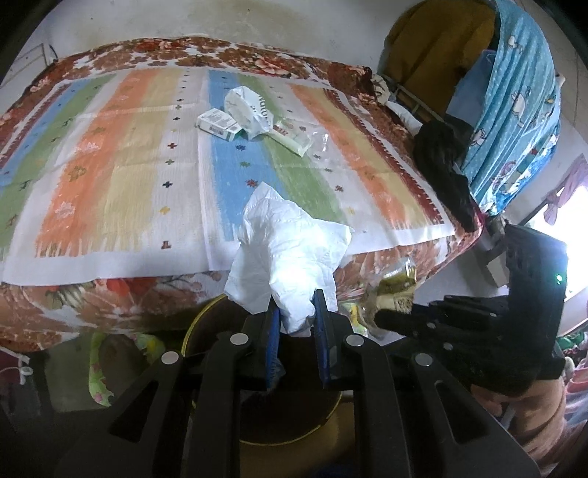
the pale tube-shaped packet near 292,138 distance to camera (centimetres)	48.2
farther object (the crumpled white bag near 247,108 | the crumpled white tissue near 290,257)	crumpled white bag
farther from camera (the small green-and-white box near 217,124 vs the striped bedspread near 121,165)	small green-and-white box
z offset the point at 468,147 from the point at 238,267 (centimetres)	61.2
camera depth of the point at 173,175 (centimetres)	32.0
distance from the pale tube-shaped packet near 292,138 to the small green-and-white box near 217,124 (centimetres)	17.3
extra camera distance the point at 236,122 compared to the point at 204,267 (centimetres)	17.1
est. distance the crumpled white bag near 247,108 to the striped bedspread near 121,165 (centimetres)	26.7
